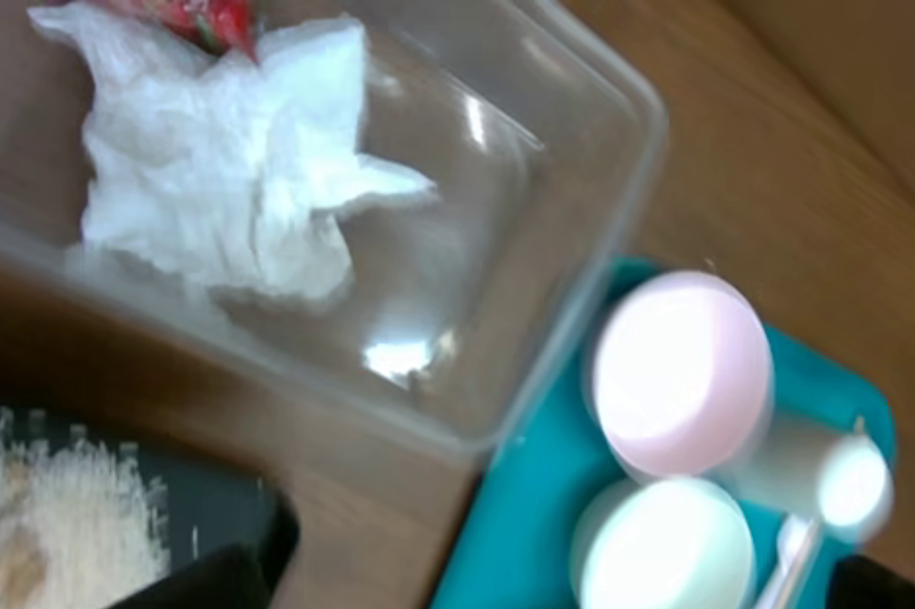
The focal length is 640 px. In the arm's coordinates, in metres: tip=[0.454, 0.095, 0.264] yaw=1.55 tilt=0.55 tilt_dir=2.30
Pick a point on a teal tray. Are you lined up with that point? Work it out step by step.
Teal tray: pixel (502, 592)
Spot straight below the gripper: (339, 372)
Gap right in the picture ~ 0.093 m
Gap up in the picture ~ -0.140 m
Picture right, in the arm's axes = (cos(yaw), sin(yaw)) = (cos(1.55), sin(1.55)) = (0.021, 1.000)
Picture up, in the arm's axes = (-sin(yaw), cos(yaw)) = (-1.000, 0.021)
Move = gap right * picture right + gap up * picture up = 0.093 * (0.021, 1.000) + (-0.140) * (-1.000, 0.021) = (0.142, 0.090) m
New position = tip + move = (0.454, 0.095) + (0.142, 0.090) = (0.596, 0.185) m
Distance to move = sqrt(0.142**2 + 0.090**2) = 0.168 m
Lined up (within 0.02 m)? 0.168 >= 0.02, so no
